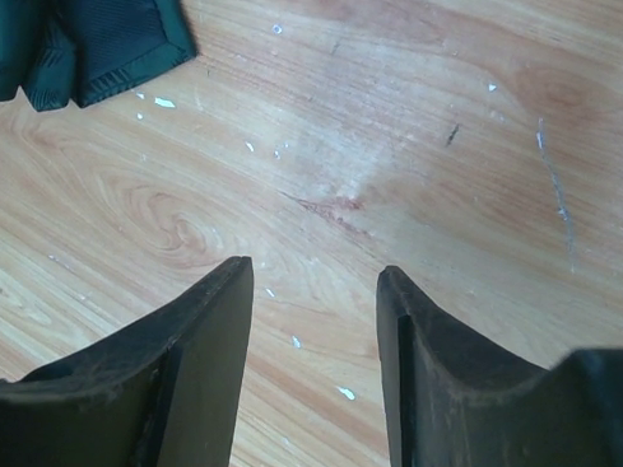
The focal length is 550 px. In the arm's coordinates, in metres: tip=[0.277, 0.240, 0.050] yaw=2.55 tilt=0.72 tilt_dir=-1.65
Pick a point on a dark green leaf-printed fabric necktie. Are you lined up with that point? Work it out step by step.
Dark green leaf-printed fabric necktie: pixel (78, 33)
Going straight down, the gripper lands at: (359, 234)
Offset right in the picture ≈ -0.107 m
Offset up in the picture ≈ 0.066 m
Picture right, in the arm's axes = (cos(yaw), sin(yaw)) = (cos(2.55), sin(2.55)) = (-0.830, 0.558)
Picture up, in the arm's axes = (-sin(yaw), cos(yaw)) = (-0.558, -0.830)
Move = offset right × picture right + offset up × picture up = -0.107 × (-0.830, 0.558) + 0.066 × (-0.558, -0.830) = (0.052, -0.114) m
New position = tip + move = (0.277, 0.240) + (0.052, -0.114) = (0.329, 0.126) m
Length of the move = √(0.052² + (-0.114)²) = 0.125 m
Lined up (within 0.02 m)? 0.125 ≥ 0.02, so no
